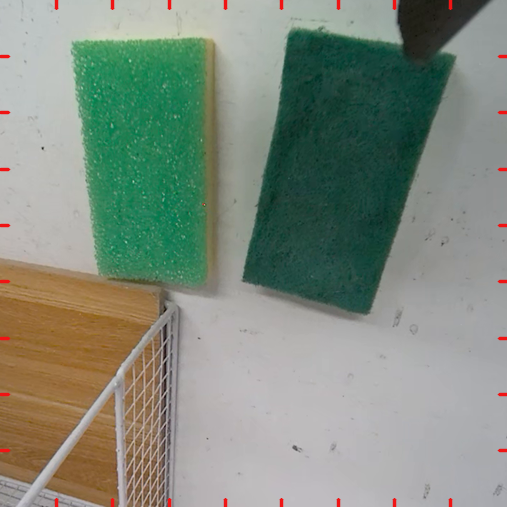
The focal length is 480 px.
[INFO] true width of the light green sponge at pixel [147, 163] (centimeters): 7
